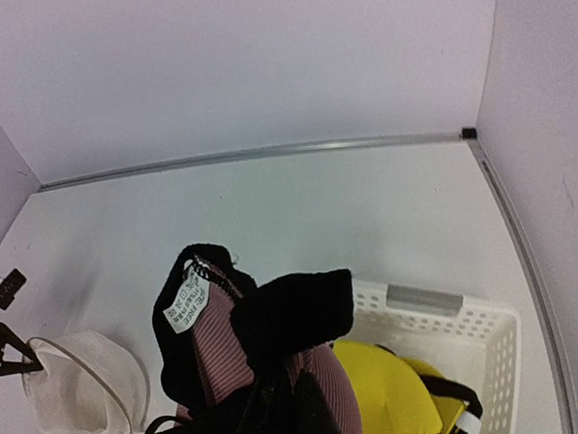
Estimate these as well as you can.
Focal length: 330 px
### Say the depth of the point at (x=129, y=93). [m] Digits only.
0.593

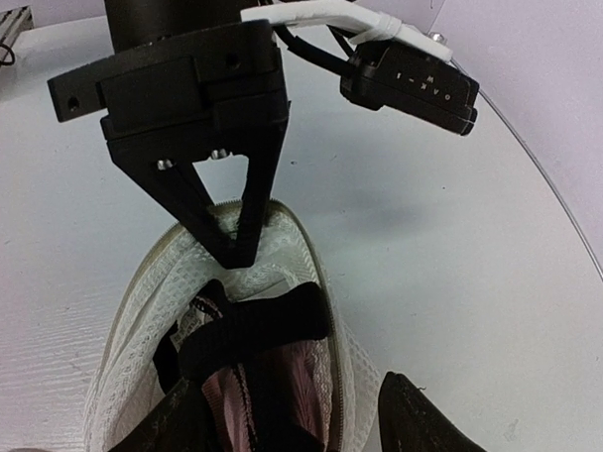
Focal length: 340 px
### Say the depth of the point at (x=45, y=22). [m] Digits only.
0.353

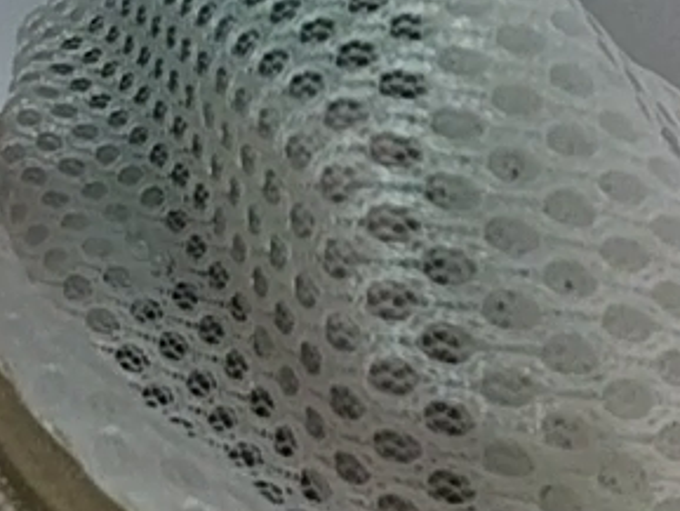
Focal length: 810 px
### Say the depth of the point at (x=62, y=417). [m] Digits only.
0.073

